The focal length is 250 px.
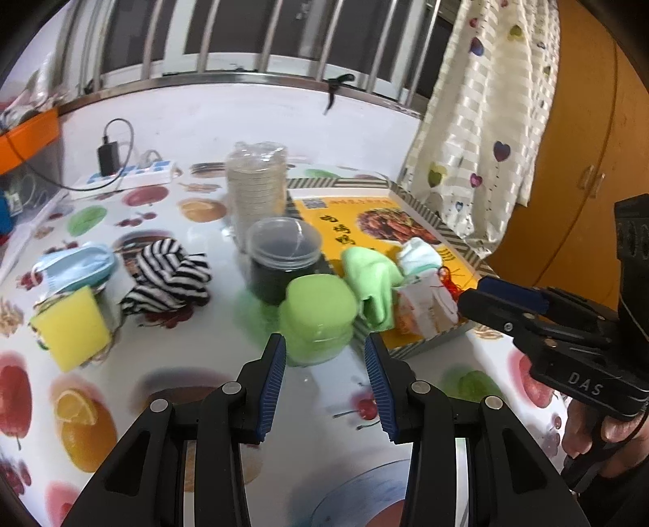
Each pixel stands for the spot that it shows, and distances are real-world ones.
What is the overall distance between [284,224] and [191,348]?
0.143 m

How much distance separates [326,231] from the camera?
1.136ft

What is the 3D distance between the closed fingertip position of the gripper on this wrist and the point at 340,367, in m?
0.086

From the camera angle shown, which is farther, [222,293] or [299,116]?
[299,116]

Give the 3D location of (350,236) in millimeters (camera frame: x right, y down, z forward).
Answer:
(38, -55, 346)

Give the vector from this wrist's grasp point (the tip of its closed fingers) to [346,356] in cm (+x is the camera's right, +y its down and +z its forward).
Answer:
(2.0, 3.6, 8.3)

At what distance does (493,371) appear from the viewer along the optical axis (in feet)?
0.721

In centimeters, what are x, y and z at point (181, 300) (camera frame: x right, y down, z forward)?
(-12.2, 2.1, 18.9)

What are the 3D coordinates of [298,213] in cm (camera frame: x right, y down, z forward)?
(-3.3, -8.1, 31.8)

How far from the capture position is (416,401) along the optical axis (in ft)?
0.233

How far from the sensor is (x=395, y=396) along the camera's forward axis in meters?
0.076

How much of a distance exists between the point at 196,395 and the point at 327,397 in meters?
0.101

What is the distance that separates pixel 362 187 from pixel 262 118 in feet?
0.974

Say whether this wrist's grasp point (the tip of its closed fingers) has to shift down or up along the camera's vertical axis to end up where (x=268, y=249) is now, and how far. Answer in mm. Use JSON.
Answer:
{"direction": "up", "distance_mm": 57}

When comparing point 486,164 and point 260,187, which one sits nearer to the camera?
point 260,187

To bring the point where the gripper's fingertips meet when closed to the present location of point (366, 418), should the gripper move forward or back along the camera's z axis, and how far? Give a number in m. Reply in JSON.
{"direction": "forward", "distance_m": 0.041}

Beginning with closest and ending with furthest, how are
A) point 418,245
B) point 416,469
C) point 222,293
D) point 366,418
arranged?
point 416,469 < point 366,418 < point 222,293 < point 418,245

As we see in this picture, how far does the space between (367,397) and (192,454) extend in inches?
5.65

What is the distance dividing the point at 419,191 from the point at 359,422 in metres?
0.715

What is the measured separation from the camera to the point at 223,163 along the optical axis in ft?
1.663

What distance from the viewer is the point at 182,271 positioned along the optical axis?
0.188m

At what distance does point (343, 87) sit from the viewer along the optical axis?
1.618ft

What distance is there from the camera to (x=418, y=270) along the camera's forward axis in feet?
0.867

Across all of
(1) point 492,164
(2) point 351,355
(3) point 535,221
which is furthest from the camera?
(3) point 535,221

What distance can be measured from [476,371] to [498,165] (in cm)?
66.2

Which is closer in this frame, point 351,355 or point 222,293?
point 351,355

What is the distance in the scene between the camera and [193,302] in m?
0.220
